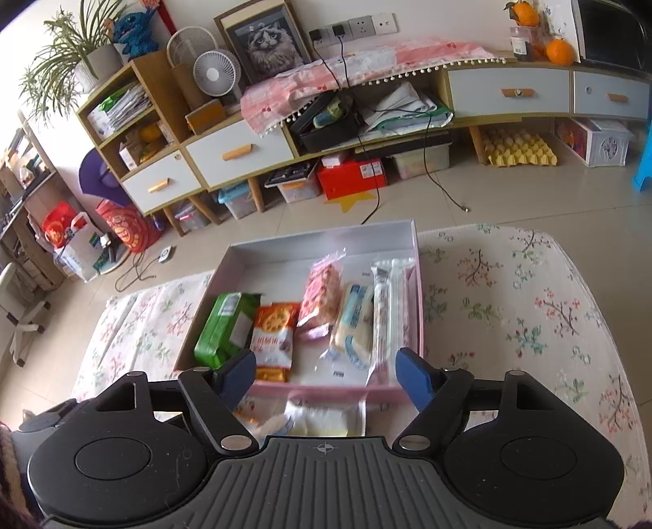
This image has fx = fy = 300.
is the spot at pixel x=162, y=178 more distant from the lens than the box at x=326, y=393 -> Yep
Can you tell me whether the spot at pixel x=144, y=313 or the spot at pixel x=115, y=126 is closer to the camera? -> spot at pixel x=144, y=313
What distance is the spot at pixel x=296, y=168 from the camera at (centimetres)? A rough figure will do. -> 104
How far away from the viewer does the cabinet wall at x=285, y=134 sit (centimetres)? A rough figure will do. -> 91
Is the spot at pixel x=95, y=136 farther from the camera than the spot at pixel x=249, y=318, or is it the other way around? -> spot at pixel x=95, y=136
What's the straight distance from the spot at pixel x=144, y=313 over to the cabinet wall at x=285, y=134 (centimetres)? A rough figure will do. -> 73
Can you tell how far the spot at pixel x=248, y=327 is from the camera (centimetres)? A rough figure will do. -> 33
